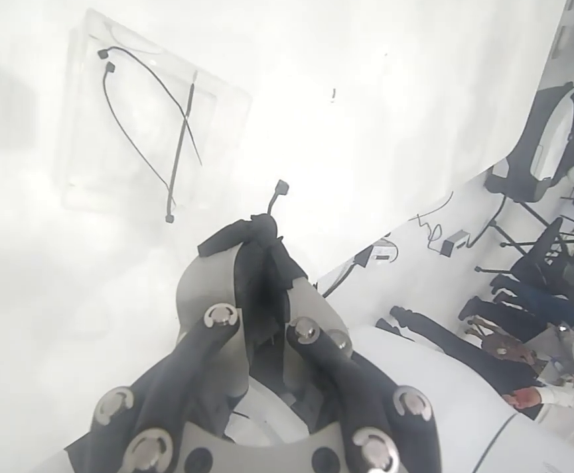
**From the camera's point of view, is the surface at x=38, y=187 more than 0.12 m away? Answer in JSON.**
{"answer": true}

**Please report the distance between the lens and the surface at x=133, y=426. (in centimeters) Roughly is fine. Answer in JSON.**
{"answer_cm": 7}

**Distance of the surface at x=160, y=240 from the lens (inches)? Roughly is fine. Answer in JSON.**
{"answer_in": 9}

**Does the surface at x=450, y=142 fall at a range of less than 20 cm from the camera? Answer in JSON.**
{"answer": false}

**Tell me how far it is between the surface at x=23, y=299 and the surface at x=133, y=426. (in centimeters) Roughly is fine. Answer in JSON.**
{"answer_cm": 18}

